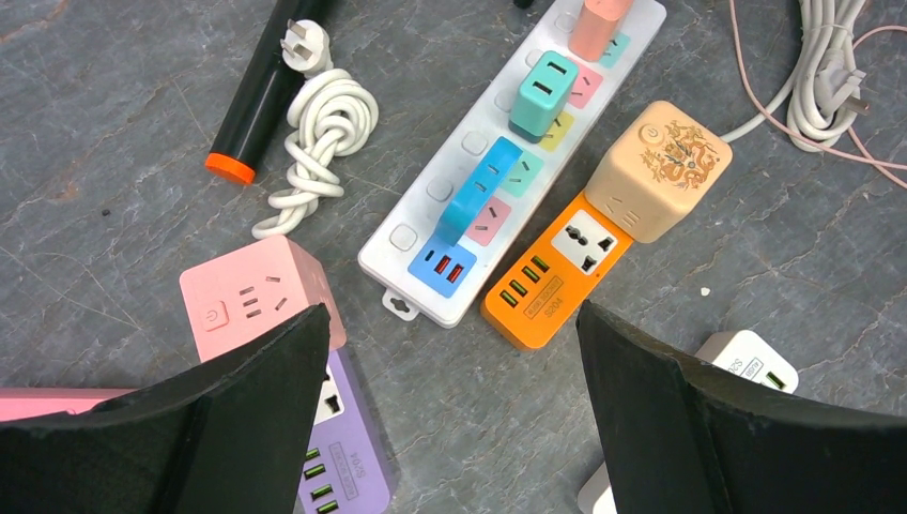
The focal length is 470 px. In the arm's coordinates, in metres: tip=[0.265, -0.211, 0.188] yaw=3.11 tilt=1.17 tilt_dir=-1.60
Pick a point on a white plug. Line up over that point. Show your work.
White plug: pixel (304, 43)
Going straight down, the gripper lands at: (453, 359)
Offset right in the image: about -0.106 m
Offset up in the image: about 0.210 m
Image right, in the arm's axes = (cos(yaw), sin(yaw)) = (cos(3.11), sin(3.11)) = (-1.000, 0.032)
Image up, in the arm's axes = (-sin(yaw), cos(yaw)) = (-0.032, -1.000)
Move = offset right * image right + offset up * image up = -0.106 * (-1.000, 0.032) + 0.210 * (-0.032, -1.000) = (0.099, -0.213) m
Goal = tip + move = (0.265, -0.211) + (0.099, -0.213) = (0.364, -0.424) m
Length of the move = sqrt(0.099^2 + (-0.213)^2) = 0.235 m
Lined up before moving (within 0.02 m)? 0.235 >= 0.02, so no
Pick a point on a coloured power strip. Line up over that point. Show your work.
Coloured power strip: pixel (348, 477)
Going straight down, the gripper lands at: (453, 359)
Offset right in the image: about -0.062 m
Offset up in the image: about -0.070 m
Image right, in the arm's axes = (cos(yaw), sin(yaw)) = (cos(3.11), sin(3.11)) = (-1.000, 0.032)
Image up, in the arm's axes = (-sin(yaw), cos(yaw)) = (-0.032, -1.000)
Move = offset right * image right + offset up * image up = -0.062 * (-1.000, 0.032) + (-0.070) * (-0.032, -1.000) = (0.064, 0.068) m
Goal = tip + move = (0.265, -0.211) + (0.064, 0.068) = (0.329, -0.143) m
Length of the move = sqrt(0.064^2 + 0.068^2) = 0.093 m
Lined up before moving (within 0.02 m)? 0.093 >= 0.02, so no
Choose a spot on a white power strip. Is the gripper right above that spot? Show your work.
White power strip: pixel (391, 248)
Going straight down, the gripper lands at: (453, 359)
Offset right in the image: about -0.041 m
Offset up in the image: about 0.069 m
Image right, in the arm's axes = (cos(yaw), sin(yaw)) = (cos(3.11), sin(3.11)) = (-1.000, 0.032)
Image up, in the arm's axes = (-sin(yaw), cos(yaw)) = (-0.032, -1.000)
Move = offset right * image right + offset up * image up = -0.041 * (-1.000, 0.032) + 0.069 * (-0.032, -1.000) = (0.039, -0.070) m
Goal = tip + move = (0.265, -0.211) + (0.039, -0.070) = (0.304, -0.281) m
Length of the move = sqrt(0.039^2 + (-0.070)^2) = 0.080 m
Lined up (within 0.02 m)? 0.080 >= 0.02, so no
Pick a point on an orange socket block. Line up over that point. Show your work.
Orange socket block: pixel (534, 299)
Going straight down, the gripper lands at: (453, 359)
Offset right in the image: about 0.051 m
Offset up in the image: about 0.036 m
Image right, in the arm's axes = (cos(yaw), sin(yaw)) = (cos(3.11), sin(3.11)) = (-1.000, 0.032)
Image up, in the arm's axes = (-sin(yaw), cos(yaw)) = (-0.032, -1.000)
Move = offset right * image right + offset up * image up = 0.051 * (-1.000, 0.032) + 0.036 * (-0.032, -1.000) = (-0.052, -0.034) m
Goal = tip + move = (0.265, -0.211) + (-0.052, -0.034) = (0.213, -0.245) m
Length of the move = sqrt((-0.052)^2 + (-0.034)^2) = 0.062 m
Lined up before moving (within 0.02 m)? 0.062 >= 0.02, so no
